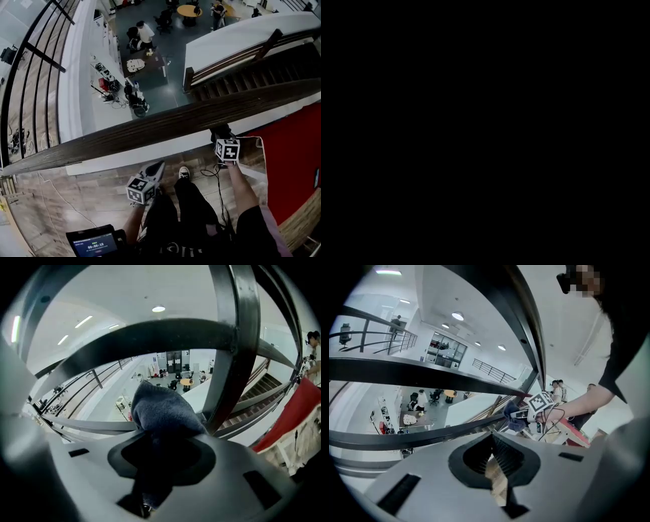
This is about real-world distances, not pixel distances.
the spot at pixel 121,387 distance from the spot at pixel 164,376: 6.62 m
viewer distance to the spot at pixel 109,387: 1.62 m
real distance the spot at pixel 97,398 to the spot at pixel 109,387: 0.41 m
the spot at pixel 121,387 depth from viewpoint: 2.22 m
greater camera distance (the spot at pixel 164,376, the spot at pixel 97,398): the spot at pixel 164,376
